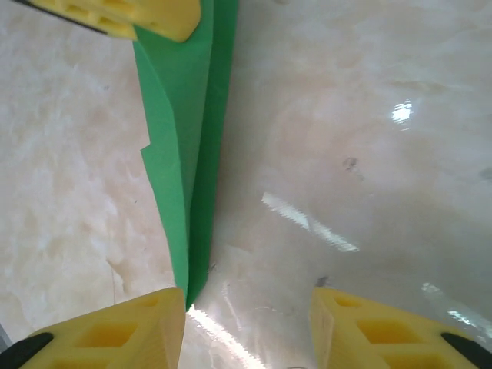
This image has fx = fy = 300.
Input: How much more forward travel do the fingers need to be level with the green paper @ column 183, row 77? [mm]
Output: 44 mm
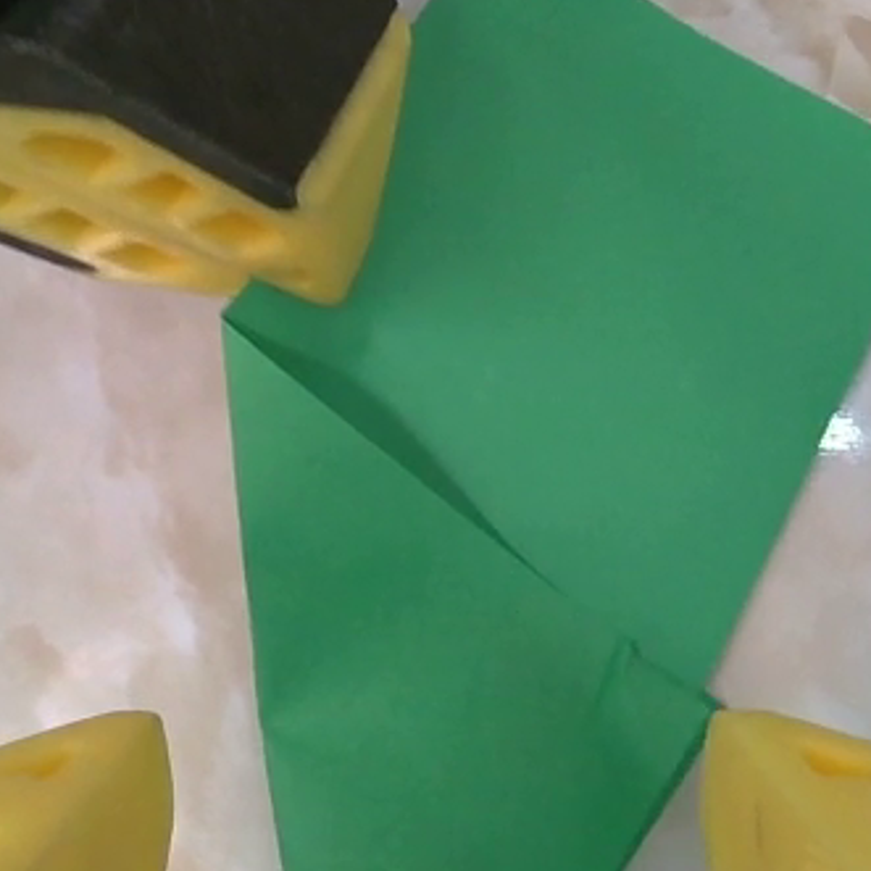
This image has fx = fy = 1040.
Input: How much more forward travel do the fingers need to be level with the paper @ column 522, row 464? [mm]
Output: 79 mm
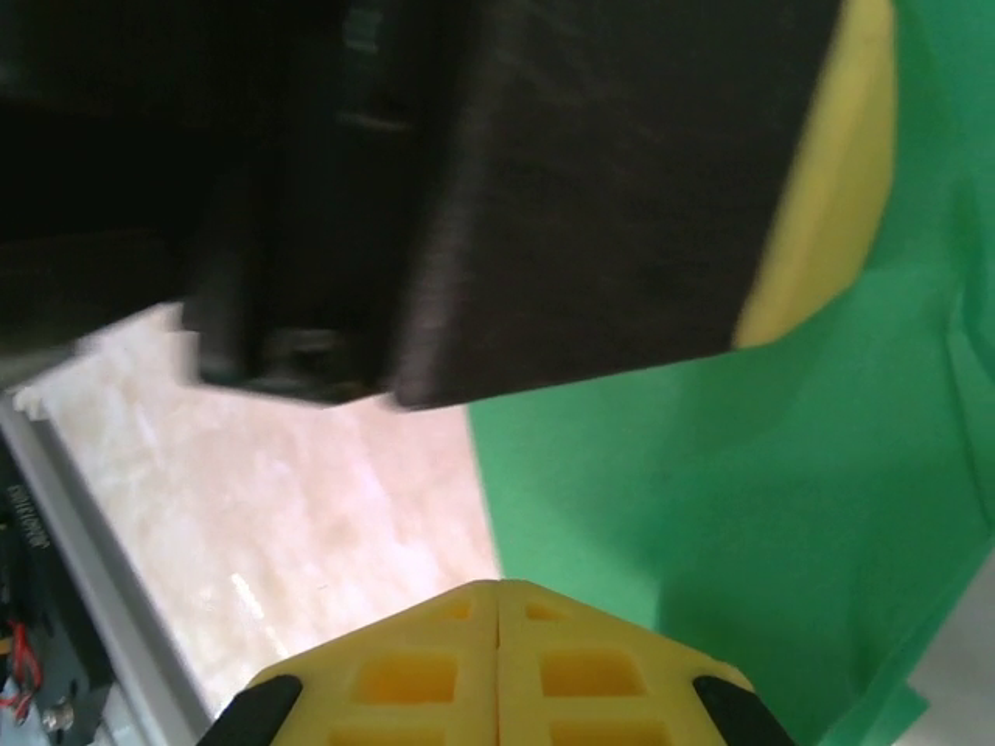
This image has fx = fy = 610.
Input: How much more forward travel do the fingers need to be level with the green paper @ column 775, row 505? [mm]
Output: 11 mm
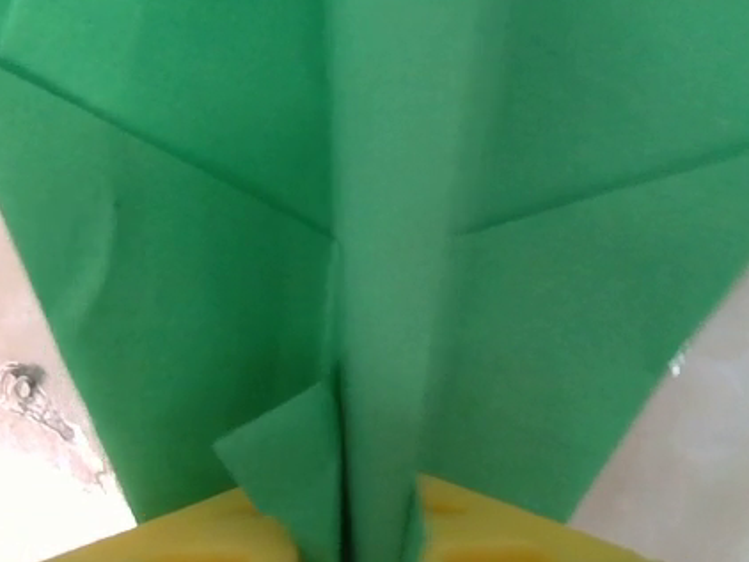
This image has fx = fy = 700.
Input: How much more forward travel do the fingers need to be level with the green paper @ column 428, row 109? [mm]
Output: 18 mm
